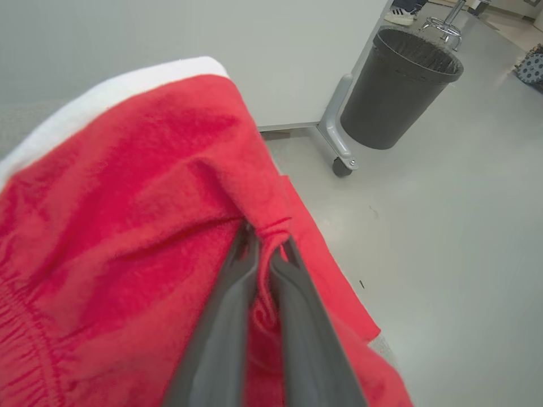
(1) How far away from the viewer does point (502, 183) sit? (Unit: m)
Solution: 1.193 m
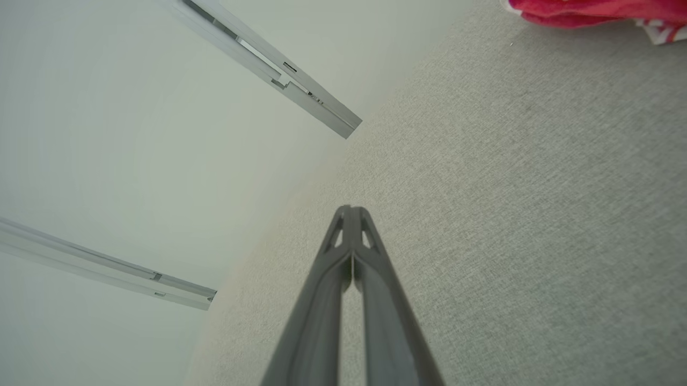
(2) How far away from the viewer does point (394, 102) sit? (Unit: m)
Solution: 0.377 m
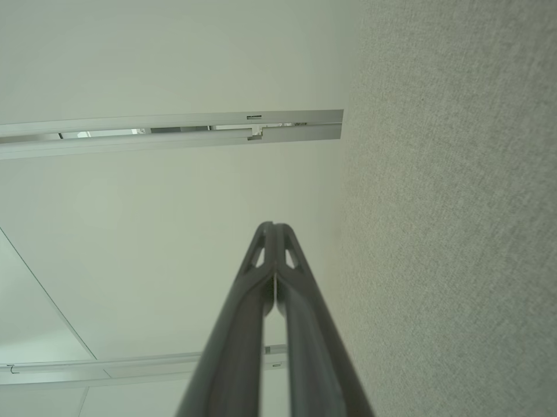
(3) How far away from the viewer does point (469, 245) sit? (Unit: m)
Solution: 0.178 m
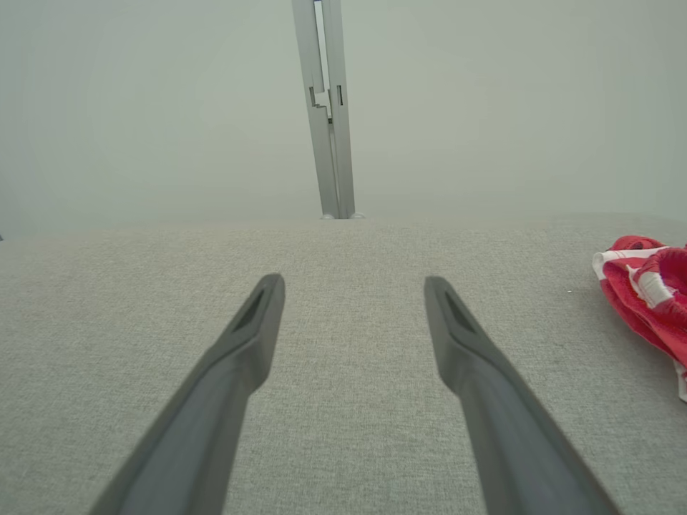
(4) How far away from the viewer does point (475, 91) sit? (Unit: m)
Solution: 0.631 m
